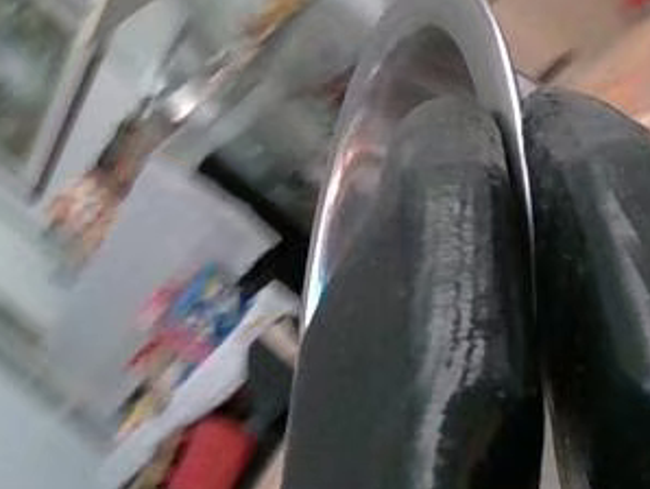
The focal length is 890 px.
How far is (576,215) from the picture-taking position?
0.068m

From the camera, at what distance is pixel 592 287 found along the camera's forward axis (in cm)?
6.5

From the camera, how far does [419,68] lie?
147mm

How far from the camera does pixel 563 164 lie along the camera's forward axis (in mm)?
72

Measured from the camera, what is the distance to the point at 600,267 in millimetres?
64
